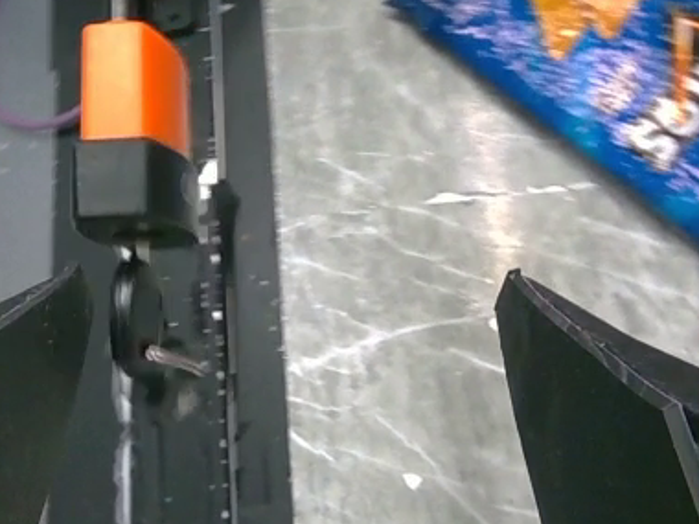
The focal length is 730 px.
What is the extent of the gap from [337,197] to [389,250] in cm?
5.1

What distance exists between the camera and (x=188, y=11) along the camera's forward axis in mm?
526

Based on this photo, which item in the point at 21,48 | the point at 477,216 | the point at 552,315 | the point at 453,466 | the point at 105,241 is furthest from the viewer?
the point at 21,48

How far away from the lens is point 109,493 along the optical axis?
0.451 metres

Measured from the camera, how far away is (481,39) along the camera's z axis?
0.478m

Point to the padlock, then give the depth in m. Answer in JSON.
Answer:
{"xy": [135, 118], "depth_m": 0.137}

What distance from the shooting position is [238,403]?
465 mm

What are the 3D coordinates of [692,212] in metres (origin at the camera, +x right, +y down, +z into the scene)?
(0.204, -0.030, 0.437)

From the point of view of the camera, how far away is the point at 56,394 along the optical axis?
0.431 ft

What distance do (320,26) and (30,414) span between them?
1.461 ft

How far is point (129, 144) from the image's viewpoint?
0.446 ft

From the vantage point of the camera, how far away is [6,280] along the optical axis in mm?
488

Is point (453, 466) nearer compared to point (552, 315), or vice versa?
point (552, 315)

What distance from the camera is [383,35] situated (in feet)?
1.678

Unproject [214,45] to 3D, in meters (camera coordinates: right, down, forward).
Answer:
(-0.101, -0.162, 0.523)

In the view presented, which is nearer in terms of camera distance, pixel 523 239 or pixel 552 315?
pixel 552 315

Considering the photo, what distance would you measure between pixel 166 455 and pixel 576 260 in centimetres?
28.5

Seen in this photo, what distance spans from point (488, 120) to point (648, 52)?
107 mm
